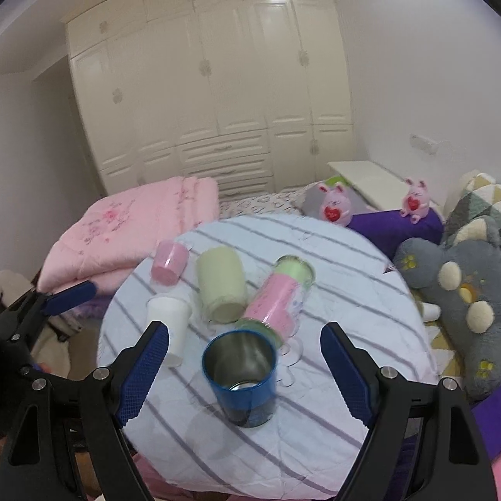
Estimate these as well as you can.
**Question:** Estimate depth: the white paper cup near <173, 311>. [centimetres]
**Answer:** 31.6 cm

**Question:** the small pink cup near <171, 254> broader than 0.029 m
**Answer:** yes

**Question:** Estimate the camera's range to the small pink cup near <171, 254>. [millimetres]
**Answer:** 437 mm

